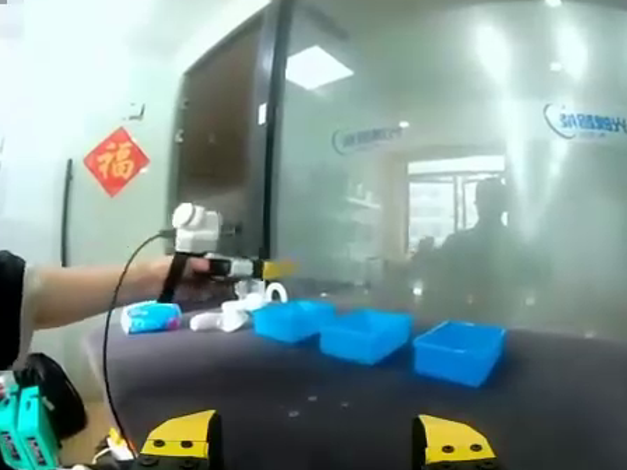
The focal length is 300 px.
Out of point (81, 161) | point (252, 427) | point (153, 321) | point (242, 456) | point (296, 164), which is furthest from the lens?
point (81, 161)

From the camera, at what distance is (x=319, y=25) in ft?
3.303

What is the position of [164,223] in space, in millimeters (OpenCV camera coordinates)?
(-947, -103, 1729)

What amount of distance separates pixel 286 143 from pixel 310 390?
0.950 meters

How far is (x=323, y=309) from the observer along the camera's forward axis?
641 mm

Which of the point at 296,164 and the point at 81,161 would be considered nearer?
the point at 296,164

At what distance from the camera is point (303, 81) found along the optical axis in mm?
1057

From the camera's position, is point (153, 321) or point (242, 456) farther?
point (153, 321)

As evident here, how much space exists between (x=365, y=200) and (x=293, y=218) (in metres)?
0.309

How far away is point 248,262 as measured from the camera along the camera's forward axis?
1.436 ft

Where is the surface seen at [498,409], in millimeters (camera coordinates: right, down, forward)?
(221, 198, 255)

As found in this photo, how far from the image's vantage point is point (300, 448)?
0.729 ft

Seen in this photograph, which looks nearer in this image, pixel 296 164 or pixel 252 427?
pixel 252 427

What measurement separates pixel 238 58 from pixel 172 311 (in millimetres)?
1449

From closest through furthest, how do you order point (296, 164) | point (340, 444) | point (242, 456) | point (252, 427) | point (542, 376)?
point (242, 456)
point (340, 444)
point (252, 427)
point (542, 376)
point (296, 164)

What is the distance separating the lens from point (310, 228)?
101.8 cm

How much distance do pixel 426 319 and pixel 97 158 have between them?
1894 mm

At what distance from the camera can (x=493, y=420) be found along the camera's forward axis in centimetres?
23.5

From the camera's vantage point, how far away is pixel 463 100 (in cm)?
65.9

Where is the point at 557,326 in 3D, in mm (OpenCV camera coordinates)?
(575, 190, 497)

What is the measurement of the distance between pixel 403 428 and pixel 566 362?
0.359 metres

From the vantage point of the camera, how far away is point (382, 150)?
0.832 meters

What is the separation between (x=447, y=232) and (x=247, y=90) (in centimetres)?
120.6
